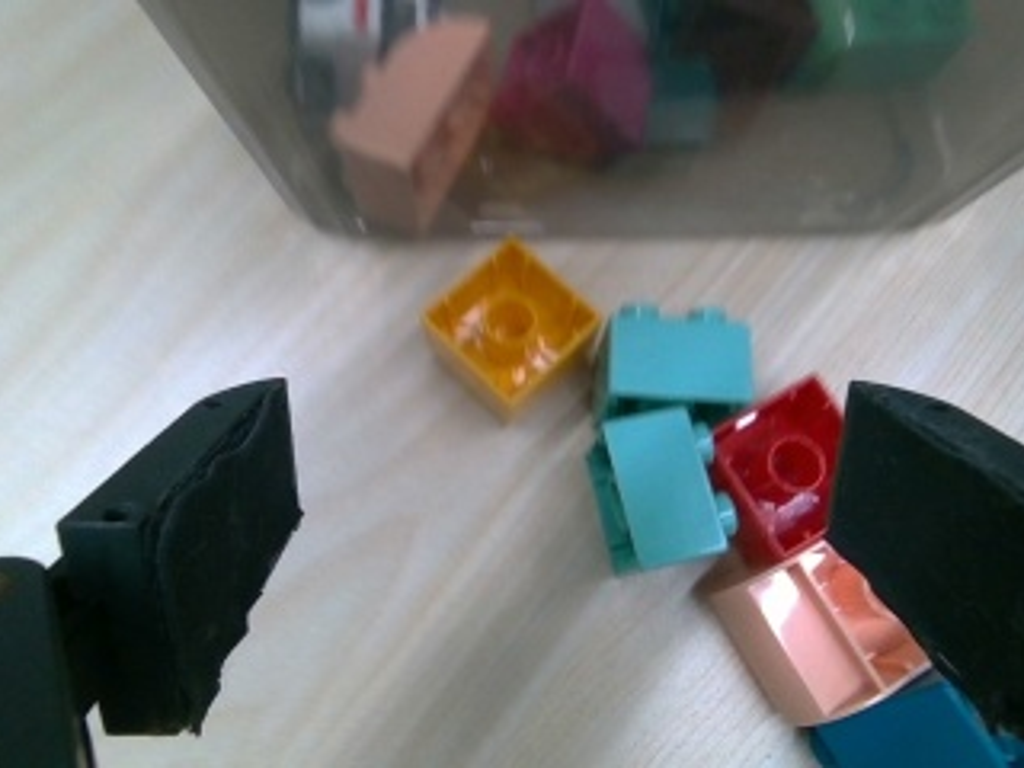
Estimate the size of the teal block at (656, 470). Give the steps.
Real span ~ 3.2 cm
Edge pixels: (643, 412), (677, 562)
Apparent span = sqrt((677 - 643)**2 + (562 - 412)**2) = 154 px
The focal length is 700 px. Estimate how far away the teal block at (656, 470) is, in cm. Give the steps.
Distance from the camera = focal length * real span / apparent span = 700 * 3.2 / 154 = 14.5 cm
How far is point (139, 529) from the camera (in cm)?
6.3
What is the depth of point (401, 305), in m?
0.192
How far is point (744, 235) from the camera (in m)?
0.194
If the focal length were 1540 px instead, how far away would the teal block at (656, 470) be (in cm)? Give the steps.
Distance from the camera = focal length * real span / apparent span = 1540 * 3.2 / 154 = 32.0 cm
